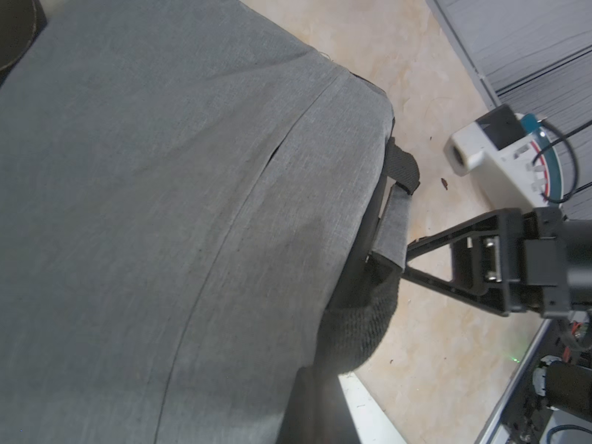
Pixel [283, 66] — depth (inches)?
6.8 in
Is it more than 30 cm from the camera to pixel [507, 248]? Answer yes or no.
No
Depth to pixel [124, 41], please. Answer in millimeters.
174 mm
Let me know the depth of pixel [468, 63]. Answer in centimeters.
39.3 cm
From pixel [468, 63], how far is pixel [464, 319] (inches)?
14.6 in
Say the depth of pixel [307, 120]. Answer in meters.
0.166 m
